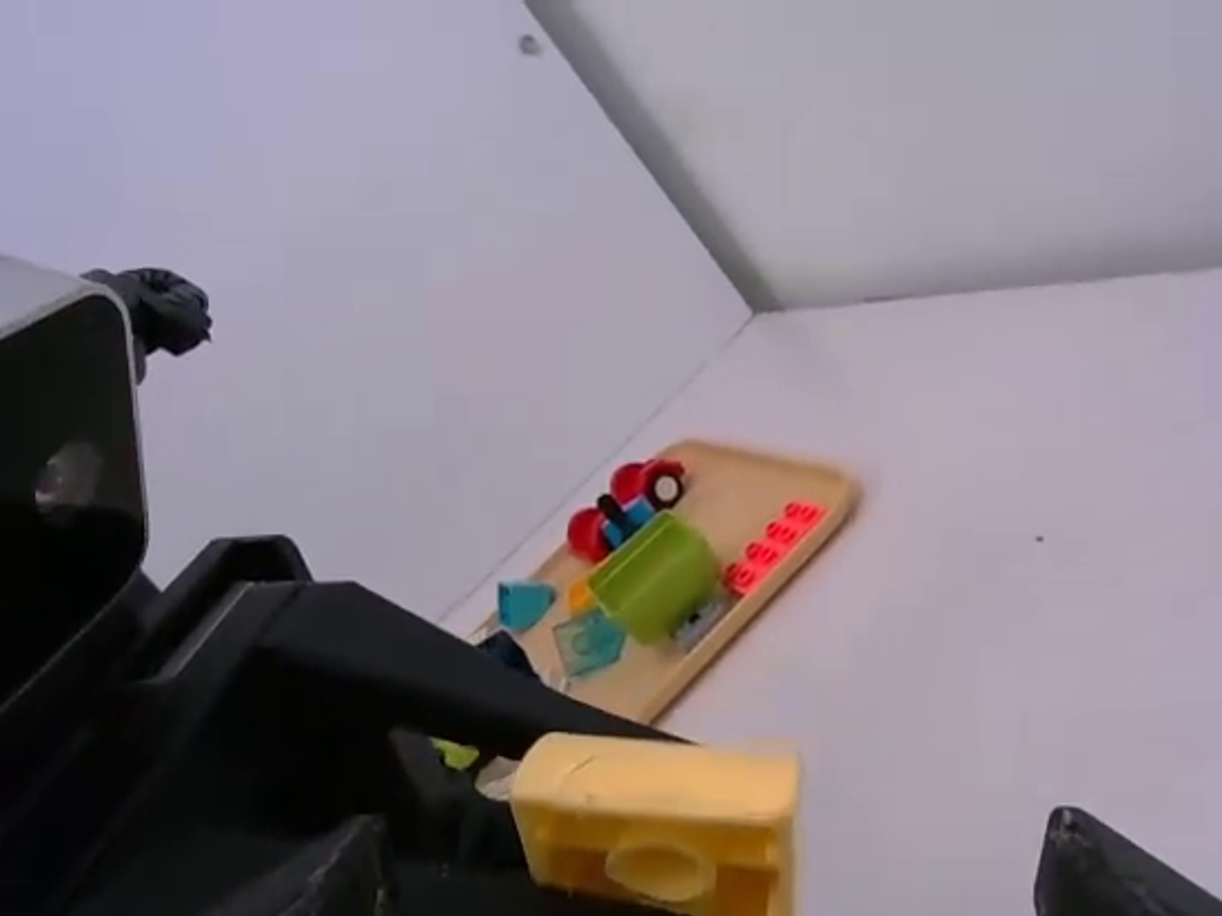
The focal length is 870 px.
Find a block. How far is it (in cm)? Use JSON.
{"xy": [673, 826], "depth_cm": 9.5}
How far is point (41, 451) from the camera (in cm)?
9.3
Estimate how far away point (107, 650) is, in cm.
12.6
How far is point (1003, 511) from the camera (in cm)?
38.7
